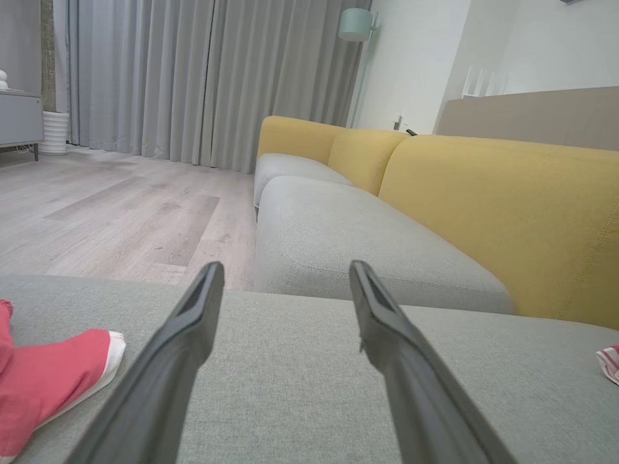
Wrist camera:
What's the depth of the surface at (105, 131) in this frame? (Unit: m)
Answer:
The camera is 3.23 m from the surface at (105, 131).
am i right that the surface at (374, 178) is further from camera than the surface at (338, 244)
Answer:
Yes
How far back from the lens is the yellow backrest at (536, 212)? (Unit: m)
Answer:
Approximately 0.78 m.
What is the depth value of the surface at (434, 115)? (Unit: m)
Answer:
The surface at (434, 115) sits about 1.87 m away.
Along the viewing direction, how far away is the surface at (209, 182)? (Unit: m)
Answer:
About 2.73 m.
